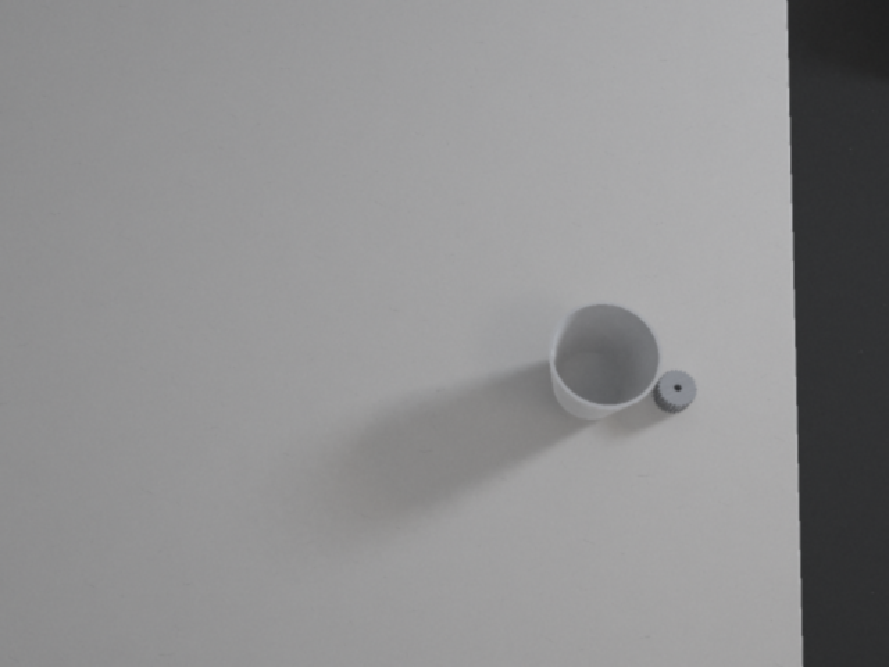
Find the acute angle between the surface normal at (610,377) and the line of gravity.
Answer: 0 deg
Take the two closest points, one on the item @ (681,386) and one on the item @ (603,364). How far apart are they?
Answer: 19 millimetres
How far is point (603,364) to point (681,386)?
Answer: 67 millimetres
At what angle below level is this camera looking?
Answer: 70 deg
